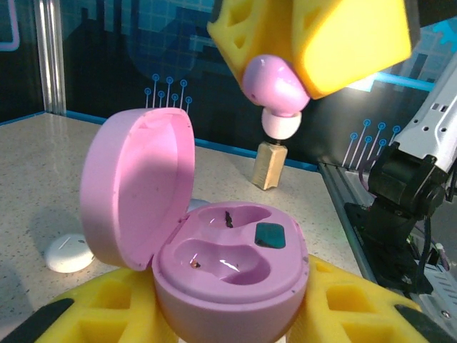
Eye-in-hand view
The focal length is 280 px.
Report the depth value at the pink charging case seen at x=235, y=261. Measure in cm. Number only. 7.4
Width across the small tan block, please. Measure in cm. Number only. 5.2
Length of the small tan block? Measure in cm. Number only. 8.9
What's the depth to the pale pebble-shaped case seen at x=68, y=251? Measure in cm. Number only. 28.5
Estimate the true distance between the pink charging case seen at x=235, y=261 and the pale pebble-shaped case seen at x=68, y=251. Measure in cm. Number only. 27.6
